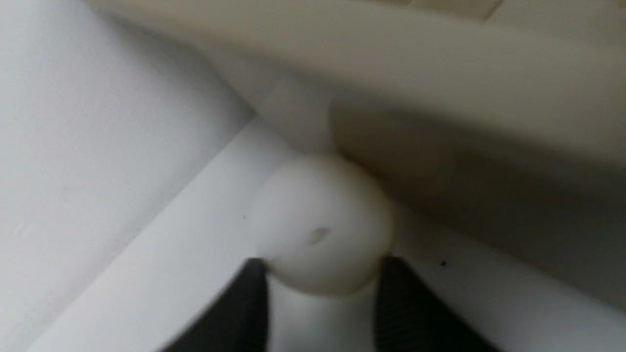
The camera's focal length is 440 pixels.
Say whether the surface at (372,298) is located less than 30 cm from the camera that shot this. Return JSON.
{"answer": true}
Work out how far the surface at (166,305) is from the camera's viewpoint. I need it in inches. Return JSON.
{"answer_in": 6}
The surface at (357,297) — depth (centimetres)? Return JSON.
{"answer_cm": 13}
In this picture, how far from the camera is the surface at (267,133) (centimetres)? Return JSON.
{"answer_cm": 19}
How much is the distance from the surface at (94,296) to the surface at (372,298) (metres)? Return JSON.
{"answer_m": 0.10}
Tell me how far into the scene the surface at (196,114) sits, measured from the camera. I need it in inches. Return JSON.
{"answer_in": 7}
